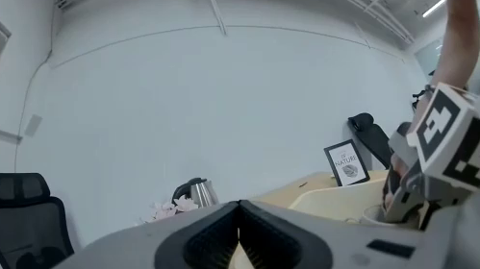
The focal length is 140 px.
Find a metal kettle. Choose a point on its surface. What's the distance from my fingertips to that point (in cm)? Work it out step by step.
Where the fingertips would meet: at (243, 197), depth ≈ 11.0 cm
Metal kettle: at (198, 188), depth ≈ 53.7 cm
Forward = object depth − fingertip depth = 53.7 − 11.0 = 42.7 cm
Right of the fingertips ≈ -14.4 cm
Down from the fingertips ≈ 17.5 cm
Distance = √(forward² + right² + down²) = √(42.7² + (-14.4)² + 17.5²) = 48.3 cm
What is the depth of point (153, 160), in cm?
75.4
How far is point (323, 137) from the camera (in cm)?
101.3
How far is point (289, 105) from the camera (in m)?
1.01
